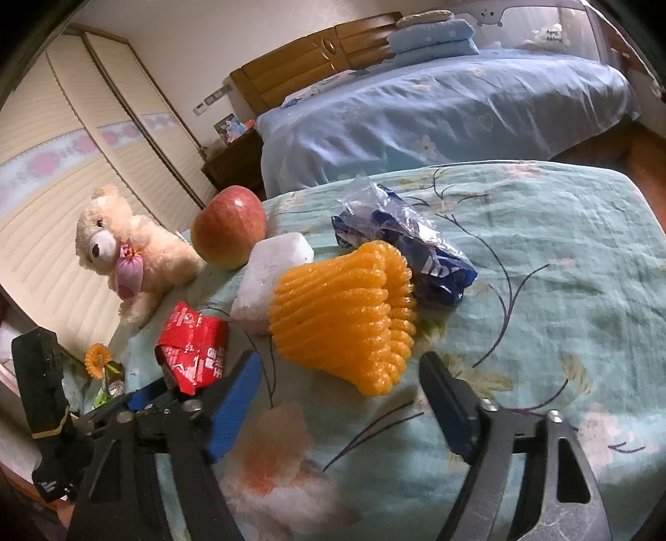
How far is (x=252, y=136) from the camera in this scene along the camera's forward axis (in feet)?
5.264

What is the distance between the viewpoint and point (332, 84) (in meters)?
1.388

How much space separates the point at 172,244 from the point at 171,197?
118.6cm

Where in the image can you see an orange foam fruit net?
(346, 316)

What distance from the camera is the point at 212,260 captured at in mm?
249

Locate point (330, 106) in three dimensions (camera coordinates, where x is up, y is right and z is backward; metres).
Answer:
(0.313, -0.013, -0.370)

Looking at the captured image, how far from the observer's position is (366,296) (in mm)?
100

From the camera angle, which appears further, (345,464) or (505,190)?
(505,190)

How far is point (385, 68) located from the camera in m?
1.198

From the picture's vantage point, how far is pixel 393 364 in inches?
4.27

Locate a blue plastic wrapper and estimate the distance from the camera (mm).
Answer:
[416,250], 130 mm

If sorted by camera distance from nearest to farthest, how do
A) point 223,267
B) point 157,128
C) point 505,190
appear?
point 505,190 < point 223,267 < point 157,128

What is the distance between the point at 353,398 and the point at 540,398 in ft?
0.319

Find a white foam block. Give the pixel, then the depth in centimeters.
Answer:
(271,275), 18.4 centimeters

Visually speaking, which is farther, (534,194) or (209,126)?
(209,126)

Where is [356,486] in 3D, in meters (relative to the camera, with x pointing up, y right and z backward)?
(-0.096, 0.009, -0.095)

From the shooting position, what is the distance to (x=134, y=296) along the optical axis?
0.295 m

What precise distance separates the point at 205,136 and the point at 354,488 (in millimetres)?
2451

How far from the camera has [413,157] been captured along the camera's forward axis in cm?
33.4

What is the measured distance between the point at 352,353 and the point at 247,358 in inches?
1.81
